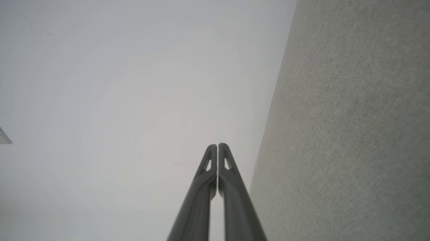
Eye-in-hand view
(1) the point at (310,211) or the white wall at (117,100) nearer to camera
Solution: Closer: the point at (310,211)
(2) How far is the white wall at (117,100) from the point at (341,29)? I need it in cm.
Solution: It comes to 58 cm.
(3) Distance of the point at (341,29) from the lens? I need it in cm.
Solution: 17 cm.
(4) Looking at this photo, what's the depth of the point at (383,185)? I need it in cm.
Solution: I'd say 13 cm.
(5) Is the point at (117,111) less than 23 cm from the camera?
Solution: No
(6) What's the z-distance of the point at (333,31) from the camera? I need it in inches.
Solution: Its depth is about 7 in.
